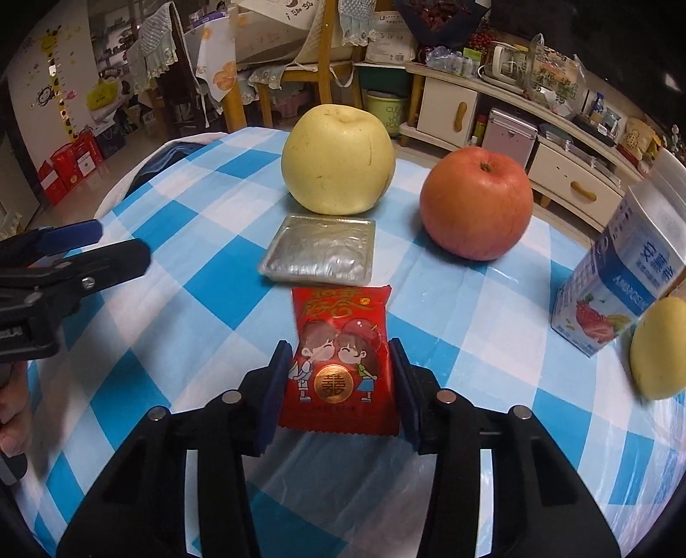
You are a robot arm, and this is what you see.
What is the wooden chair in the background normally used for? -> Sitting on
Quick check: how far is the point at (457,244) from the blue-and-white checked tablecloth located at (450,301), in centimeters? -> 3.4 centimetres.
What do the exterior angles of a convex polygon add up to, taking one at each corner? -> They always add up to 360 degrees.
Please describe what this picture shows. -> A gripper holds a small red packet over a table with a blue and white checked cloth, with fruit and a carton nearby and a cluttered room behind.
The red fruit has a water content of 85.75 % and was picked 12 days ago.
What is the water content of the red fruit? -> 85.75 %
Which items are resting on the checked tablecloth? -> Fruit, a foil packet, a carton
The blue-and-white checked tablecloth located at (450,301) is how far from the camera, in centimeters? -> 14.4 centimetres.
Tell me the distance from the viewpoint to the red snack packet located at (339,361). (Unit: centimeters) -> 10.5 centimetres.
